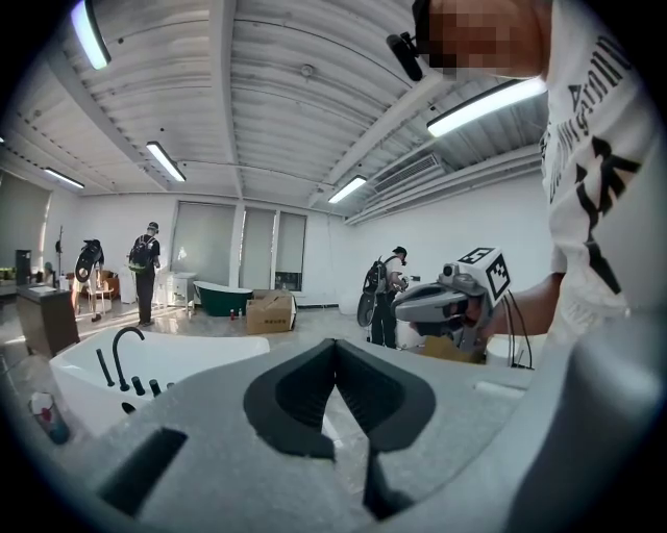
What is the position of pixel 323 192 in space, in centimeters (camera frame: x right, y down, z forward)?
(-18.1, -137.6, 285.9)

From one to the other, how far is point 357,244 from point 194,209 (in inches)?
184.22

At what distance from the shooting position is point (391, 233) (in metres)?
3.561

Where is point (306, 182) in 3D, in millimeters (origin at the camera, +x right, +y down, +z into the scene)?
(-566, -1760, 3168)

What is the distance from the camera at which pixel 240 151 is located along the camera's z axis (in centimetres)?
201.1

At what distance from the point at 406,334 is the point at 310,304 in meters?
2.875

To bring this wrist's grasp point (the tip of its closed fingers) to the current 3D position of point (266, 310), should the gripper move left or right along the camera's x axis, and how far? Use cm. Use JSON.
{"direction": "left", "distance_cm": 111.7}

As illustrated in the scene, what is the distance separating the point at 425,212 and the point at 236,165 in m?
3.531

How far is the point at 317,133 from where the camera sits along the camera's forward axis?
5.780 feet

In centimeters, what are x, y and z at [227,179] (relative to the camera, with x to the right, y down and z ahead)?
(-230.5, -184.6, 282.8)

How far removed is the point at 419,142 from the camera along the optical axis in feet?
5.471

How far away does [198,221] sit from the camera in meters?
3.234

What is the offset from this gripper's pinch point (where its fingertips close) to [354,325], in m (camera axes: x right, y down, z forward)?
(0.467, 1.295, 3.162)

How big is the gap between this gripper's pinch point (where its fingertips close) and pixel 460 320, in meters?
0.209

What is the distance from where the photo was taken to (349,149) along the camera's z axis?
2.038 meters

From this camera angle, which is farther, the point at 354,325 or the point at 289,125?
the point at 354,325

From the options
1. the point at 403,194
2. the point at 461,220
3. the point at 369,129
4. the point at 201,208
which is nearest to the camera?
the point at 369,129

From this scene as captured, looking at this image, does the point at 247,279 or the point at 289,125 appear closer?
the point at 289,125

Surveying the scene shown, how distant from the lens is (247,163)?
2.384 meters

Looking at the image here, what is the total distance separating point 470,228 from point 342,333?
2.881m

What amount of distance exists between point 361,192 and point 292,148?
1856 mm

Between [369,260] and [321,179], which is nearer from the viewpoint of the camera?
[321,179]

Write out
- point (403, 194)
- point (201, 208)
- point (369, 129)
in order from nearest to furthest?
point (369, 129) < point (403, 194) < point (201, 208)

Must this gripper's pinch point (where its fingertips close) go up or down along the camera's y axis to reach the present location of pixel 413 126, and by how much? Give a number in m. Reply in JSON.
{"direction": "up", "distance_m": 1.736}

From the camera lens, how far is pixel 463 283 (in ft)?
0.634

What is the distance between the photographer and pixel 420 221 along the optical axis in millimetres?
2876

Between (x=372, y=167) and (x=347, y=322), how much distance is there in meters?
3.191
